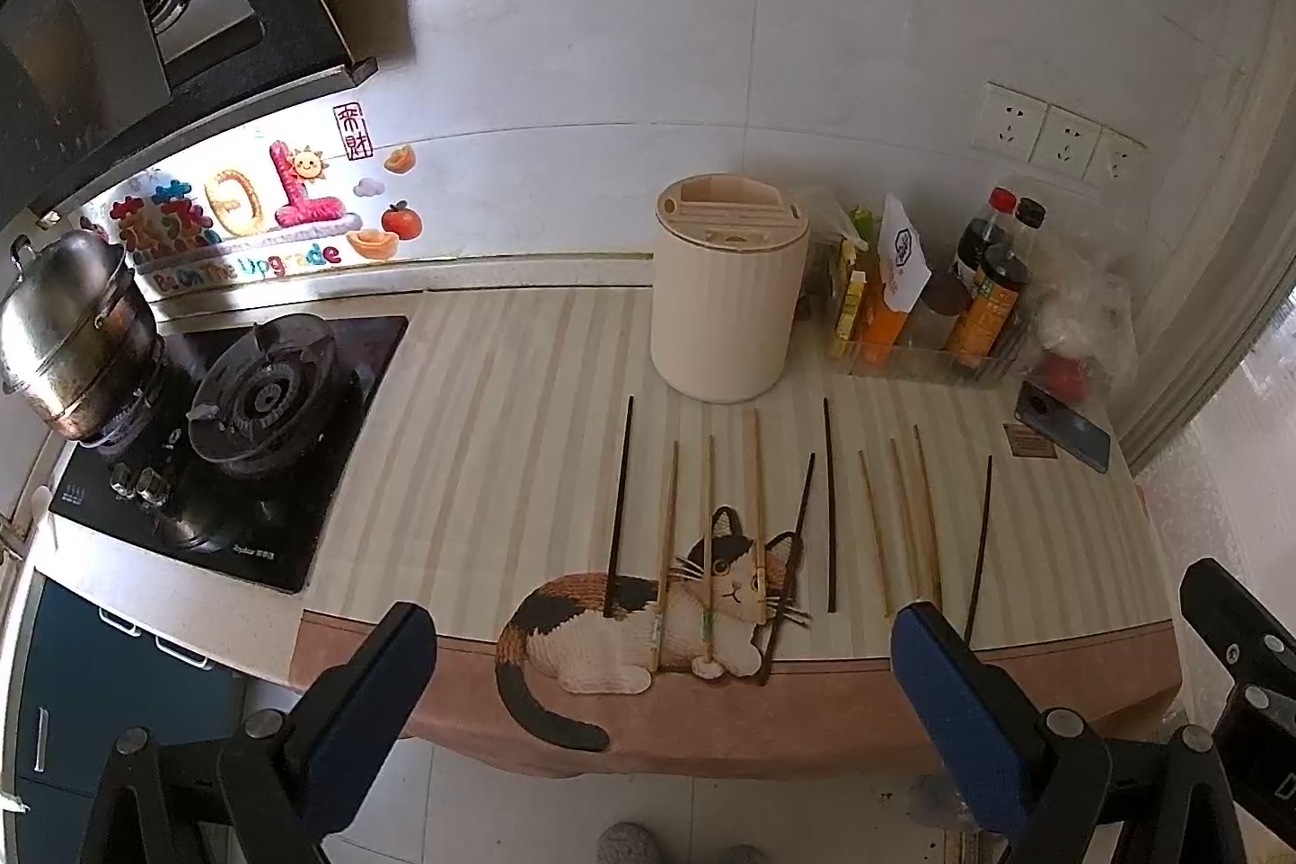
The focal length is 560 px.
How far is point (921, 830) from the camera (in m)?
0.834
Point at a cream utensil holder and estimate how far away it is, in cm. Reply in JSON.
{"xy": [730, 303], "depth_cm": 43.9}
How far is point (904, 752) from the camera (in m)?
0.364
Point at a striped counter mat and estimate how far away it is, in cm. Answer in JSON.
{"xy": [497, 410], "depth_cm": 54.0}
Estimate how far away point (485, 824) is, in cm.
85.7
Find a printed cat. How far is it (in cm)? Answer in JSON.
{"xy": [658, 617], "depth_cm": 41.8}
